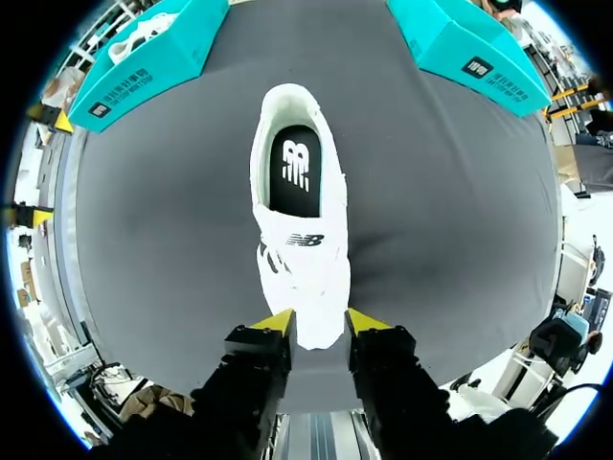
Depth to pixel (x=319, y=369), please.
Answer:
Depth: 27.6 cm.
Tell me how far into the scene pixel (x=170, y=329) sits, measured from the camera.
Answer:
Its depth is about 26.0 cm.
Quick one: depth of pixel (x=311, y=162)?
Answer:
It's 21.0 cm away.
